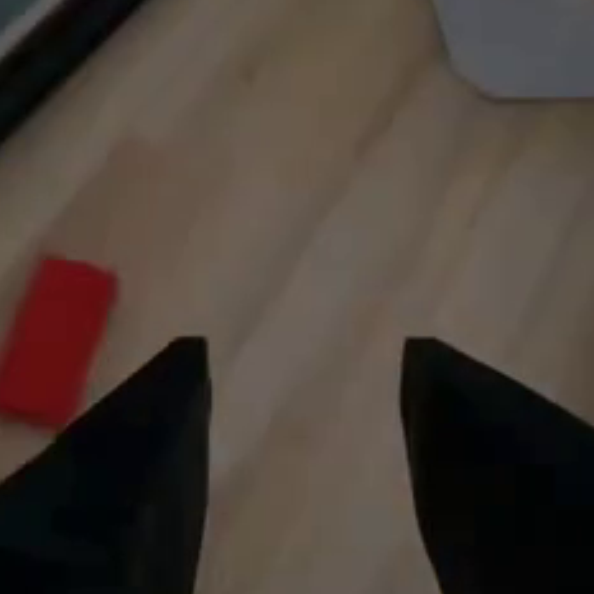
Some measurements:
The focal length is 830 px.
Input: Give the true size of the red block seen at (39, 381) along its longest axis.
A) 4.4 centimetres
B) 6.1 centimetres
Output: B
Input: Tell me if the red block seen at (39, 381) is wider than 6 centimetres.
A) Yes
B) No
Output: B
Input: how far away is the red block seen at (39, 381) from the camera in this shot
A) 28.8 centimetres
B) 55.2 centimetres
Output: A
